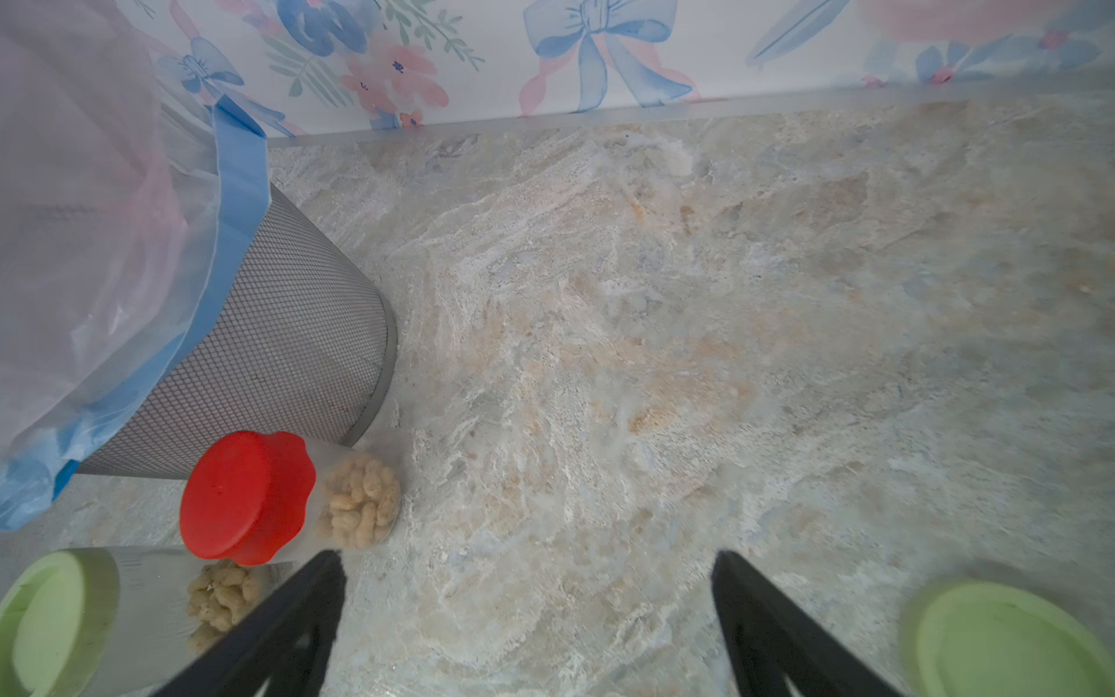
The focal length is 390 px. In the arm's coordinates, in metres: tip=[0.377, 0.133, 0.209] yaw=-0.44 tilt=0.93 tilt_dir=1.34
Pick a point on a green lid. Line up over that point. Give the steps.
Green lid: pixel (989, 642)
Spot straight below the gripper: (612, 556)
Error right in the picture: about 0.190 m
Error up in the picture: about -0.034 m
Picture right, in the arm's axes = (cos(yaw), sin(yaw)) = (cos(-0.44), sin(-0.44)) = (0.905, -0.426)
Picture up, in the arm's axes = (-sin(yaw), cos(yaw)) = (0.426, 0.905)
Move = error right * picture right + error up * picture up = 0.190 * (0.905, -0.426) + (-0.034) * (0.426, 0.905) = (0.157, -0.112) m
Target = tip + move = (0.377, 0.133) + (0.157, -0.112) = (0.534, 0.021) m
Length of the move = sqrt(0.157^2 + (-0.112)^2) = 0.193 m
Lined up already (within 0.02 m)? 0.193 >= 0.02, so no
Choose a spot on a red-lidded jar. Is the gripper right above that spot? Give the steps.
Red-lidded jar: pixel (284, 497)
Spot straight below the gripper: (612, 556)
Error right in the picture: about -0.171 m
Error up in the picture: about 0.028 m
Picture right, in the arm's axes = (cos(yaw), sin(yaw)) = (cos(-0.44), sin(-0.44)) = (0.905, -0.426)
Picture up, in the arm's axes = (-sin(yaw), cos(yaw)) = (0.426, 0.905)
Move = error right * picture right + error up * picture up = -0.171 * (0.905, -0.426) + 0.028 * (0.426, 0.905) = (-0.143, 0.098) m
Target = tip + move = (0.377, 0.133) + (-0.143, 0.098) = (0.234, 0.231) m
Length of the move = sqrt((-0.143)^2 + 0.098^2) = 0.173 m
Lined up (within 0.02 m)? 0.173 >= 0.02, so no
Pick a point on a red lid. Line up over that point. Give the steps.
Red lid: pixel (253, 477)
Spot straight below the gripper: (612, 556)
Error right in the picture: about -0.183 m
Error up in the picture: about 0.037 m
Picture right, in the arm's axes = (cos(yaw), sin(yaw)) = (cos(-0.44), sin(-0.44)) = (0.905, -0.426)
Picture up, in the arm's axes = (-sin(yaw), cos(yaw)) = (0.426, 0.905)
Move = error right * picture right + error up * picture up = -0.183 * (0.905, -0.426) + 0.037 * (0.426, 0.905) = (-0.150, 0.111) m
Target = tip + move = (0.377, 0.133) + (-0.150, 0.111) = (0.227, 0.244) m
Length of the move = sqrt((-0.150)^2 + 0.111^2) = 0.187 m
Lined up already (within 0.02 m)? 0.187 >= 0.02, so no
